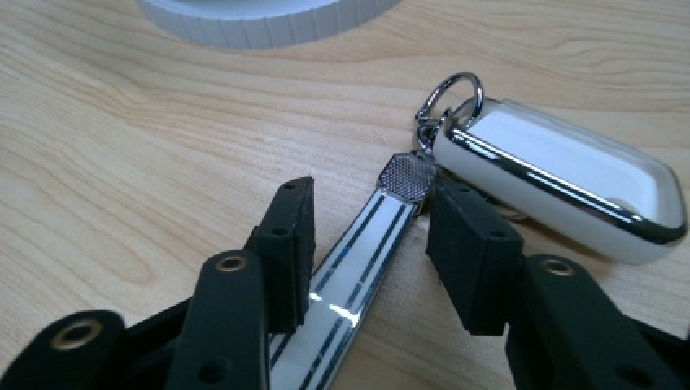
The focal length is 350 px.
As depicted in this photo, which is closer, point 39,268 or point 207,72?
point 39,268

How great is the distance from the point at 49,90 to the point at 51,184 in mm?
54

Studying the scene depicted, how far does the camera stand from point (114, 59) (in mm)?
164

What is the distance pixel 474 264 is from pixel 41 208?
14.9cm

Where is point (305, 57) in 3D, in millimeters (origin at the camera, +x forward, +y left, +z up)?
(155, 17, 61)

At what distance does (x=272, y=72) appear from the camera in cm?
15.3

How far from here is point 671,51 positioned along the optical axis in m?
0.143

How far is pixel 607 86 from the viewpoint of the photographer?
0.137 meters

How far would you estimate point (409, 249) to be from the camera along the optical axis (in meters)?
0.113

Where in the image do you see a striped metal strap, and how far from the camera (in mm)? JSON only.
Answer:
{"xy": [366, 244], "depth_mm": 97}

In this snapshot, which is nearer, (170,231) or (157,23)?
(170,231)

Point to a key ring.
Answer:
(446,93)

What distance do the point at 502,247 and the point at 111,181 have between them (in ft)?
0.445

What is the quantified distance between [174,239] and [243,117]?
5.4cm

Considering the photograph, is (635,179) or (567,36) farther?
(567,36)

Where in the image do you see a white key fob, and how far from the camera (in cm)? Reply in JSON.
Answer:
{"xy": [562, 177], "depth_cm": 9.5}

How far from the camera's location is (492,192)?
100mm

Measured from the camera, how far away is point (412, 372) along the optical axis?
0.097m

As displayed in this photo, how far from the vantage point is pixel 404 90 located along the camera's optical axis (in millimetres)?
143

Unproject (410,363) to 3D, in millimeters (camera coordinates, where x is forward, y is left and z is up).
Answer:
(98, -19, -47)
